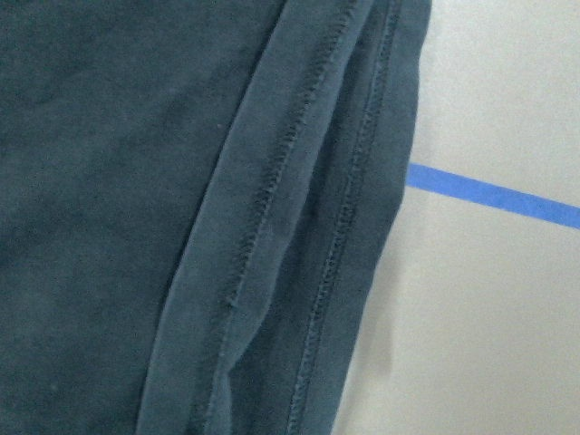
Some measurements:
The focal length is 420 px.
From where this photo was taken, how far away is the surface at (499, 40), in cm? 18.1 centimetres.
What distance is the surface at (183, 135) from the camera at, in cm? 13.9 centimetres.
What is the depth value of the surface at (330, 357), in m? 0.155 metres.
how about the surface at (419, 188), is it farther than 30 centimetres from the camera Nope.
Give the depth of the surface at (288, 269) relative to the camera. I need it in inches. 6.0 inches.
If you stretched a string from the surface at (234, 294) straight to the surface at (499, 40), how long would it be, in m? 0.155 metres.
